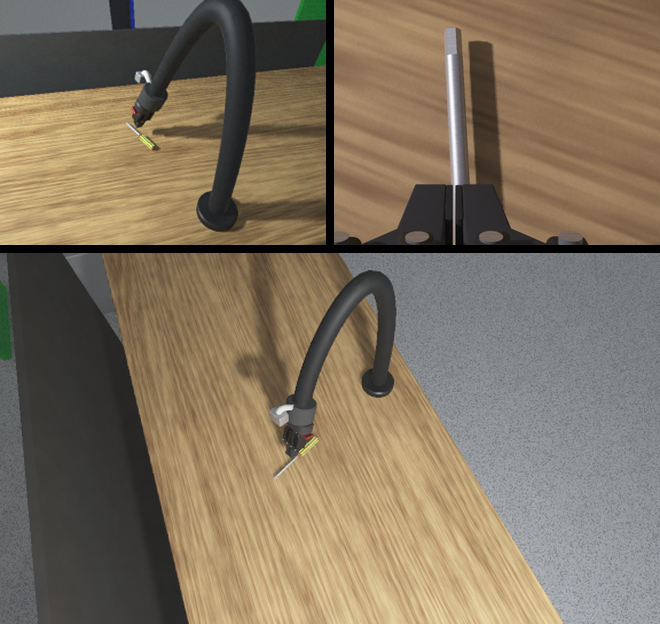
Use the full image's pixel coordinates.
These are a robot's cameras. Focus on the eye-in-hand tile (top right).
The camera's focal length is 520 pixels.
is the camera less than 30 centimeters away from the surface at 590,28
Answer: yes
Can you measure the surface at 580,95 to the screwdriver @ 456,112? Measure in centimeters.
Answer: 4.4 centimeters
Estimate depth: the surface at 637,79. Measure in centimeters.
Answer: 18.2 centimeters
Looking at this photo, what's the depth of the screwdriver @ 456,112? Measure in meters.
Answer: 0.175 meters
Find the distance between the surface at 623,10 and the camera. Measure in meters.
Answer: 0.187 meters
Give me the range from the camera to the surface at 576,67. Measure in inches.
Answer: 7.3 inches
